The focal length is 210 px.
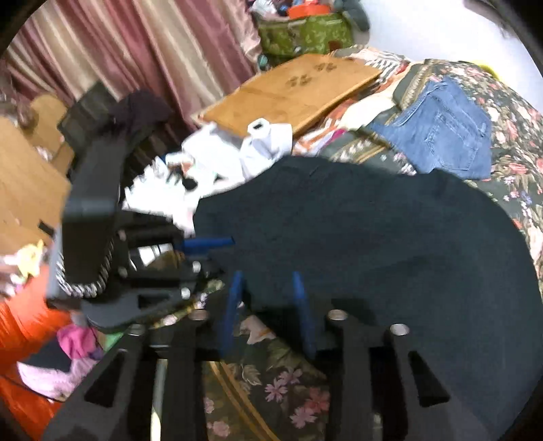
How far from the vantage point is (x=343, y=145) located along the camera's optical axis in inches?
11.94

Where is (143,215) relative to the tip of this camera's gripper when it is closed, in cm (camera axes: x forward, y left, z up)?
(4.9, 11.9, 4.5)

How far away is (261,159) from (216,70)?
121.8 centimetres

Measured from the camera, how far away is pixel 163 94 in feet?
3.446

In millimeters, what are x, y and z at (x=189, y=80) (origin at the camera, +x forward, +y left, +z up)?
(1067, 493, 937)

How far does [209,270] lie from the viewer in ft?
0.542

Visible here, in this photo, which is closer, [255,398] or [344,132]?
[255,398]

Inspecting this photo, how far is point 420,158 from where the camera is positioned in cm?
27.9

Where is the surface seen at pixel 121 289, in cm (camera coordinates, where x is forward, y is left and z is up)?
(11.3, 9.7, -4.3)

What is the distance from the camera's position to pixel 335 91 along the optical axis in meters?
0.441

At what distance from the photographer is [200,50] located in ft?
3.193

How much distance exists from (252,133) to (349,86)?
309mm

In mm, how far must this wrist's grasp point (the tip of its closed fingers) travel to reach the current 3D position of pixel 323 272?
54

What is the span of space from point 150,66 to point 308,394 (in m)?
1.549

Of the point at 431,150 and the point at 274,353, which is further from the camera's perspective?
the point at 431,150

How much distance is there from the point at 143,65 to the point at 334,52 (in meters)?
1.124

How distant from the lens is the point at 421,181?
184 millimetres

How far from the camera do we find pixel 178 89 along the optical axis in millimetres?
1061

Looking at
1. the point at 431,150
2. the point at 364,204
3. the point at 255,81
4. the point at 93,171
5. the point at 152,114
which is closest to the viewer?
the point at 93,171

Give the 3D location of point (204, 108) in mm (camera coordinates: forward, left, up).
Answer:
(1240, 420, 802)

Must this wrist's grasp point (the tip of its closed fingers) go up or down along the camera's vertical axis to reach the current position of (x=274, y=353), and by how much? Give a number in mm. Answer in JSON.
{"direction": "down", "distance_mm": 37}

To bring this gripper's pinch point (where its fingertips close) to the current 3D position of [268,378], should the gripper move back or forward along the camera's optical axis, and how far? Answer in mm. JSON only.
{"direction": "back", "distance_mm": 36}

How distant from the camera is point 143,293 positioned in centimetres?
12.0

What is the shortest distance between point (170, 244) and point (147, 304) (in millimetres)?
70

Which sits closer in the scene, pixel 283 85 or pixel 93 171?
pixel 93 171

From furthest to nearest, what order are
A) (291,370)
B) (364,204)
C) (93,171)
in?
(364,204) > (291,370) > (93,171)
